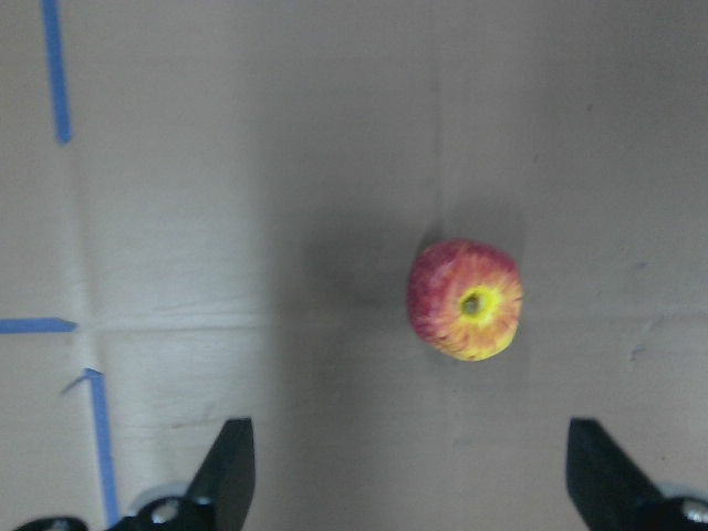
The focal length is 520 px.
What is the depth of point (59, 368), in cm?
32.4
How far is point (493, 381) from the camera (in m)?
0.339
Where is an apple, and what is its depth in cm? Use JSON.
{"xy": [466, 292], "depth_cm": 26.1}
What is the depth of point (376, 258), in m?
0.321
